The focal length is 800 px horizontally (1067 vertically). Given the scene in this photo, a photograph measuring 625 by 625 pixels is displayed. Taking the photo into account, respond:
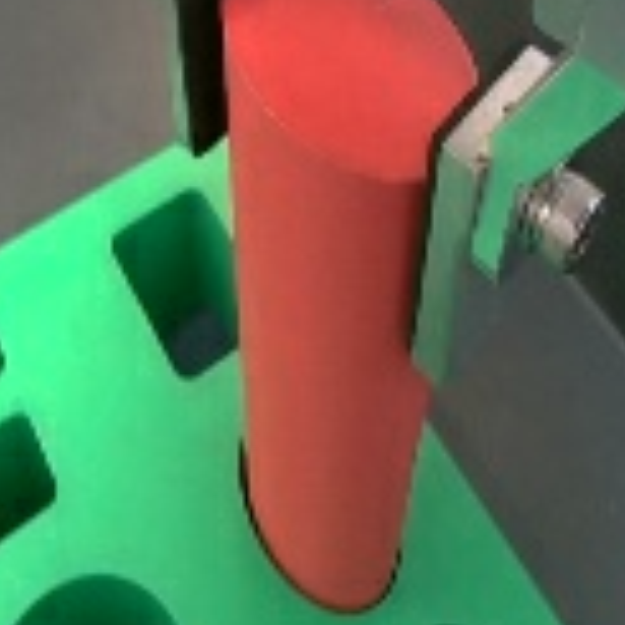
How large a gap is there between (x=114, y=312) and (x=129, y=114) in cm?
13.4

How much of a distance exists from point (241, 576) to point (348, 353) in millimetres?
82

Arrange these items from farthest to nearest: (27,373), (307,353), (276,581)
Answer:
1. (27,373)
2. (276,581)
3. (307,353)

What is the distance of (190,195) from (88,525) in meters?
0.097

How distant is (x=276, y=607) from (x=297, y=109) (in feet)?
0.373

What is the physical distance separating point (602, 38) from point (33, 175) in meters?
0.289

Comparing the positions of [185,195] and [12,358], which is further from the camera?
[185,195]

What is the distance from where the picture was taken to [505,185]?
0.115 meters

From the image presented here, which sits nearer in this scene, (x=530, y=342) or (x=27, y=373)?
(x=27, y=373)

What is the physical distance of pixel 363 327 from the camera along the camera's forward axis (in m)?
0.142

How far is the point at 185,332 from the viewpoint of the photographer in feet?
0.998

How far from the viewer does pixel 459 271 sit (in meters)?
0.127

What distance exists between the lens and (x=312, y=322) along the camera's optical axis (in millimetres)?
143

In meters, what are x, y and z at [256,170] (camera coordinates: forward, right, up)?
(0.133, -0.009, 0.018)

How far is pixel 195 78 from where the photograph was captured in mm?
149

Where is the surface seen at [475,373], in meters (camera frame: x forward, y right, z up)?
(0.298, 0.061, -0.017)

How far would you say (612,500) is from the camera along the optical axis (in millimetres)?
275

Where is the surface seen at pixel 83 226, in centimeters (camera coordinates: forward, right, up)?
(26.3, -7.6, 2.1)

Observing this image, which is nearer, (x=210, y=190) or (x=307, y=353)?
(x=307, y=353)

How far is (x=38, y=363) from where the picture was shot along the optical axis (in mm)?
237

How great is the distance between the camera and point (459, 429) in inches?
11.30

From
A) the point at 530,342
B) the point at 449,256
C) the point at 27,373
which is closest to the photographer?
the point at 449,256

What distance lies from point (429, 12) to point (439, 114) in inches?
0.75
